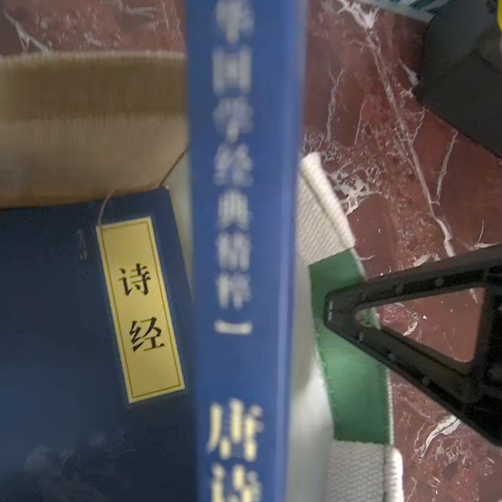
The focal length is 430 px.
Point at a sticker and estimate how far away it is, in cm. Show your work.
Position in the image: (146, 342)
Edge pixels: (123, 221), (157, 395)
Span in the image = sqrt((157 - 123)**2 + (395 - 221)**2) = 177 px
True span ~ 9.1 cm
Depth = focal length * true span / span in the image = 430 * 9.1 / 177 = 22.1 cm
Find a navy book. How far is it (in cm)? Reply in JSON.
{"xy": [53, 292], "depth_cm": 22.5}
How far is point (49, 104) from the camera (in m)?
0.156
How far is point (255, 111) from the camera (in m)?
0.044
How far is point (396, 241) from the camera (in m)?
0.519
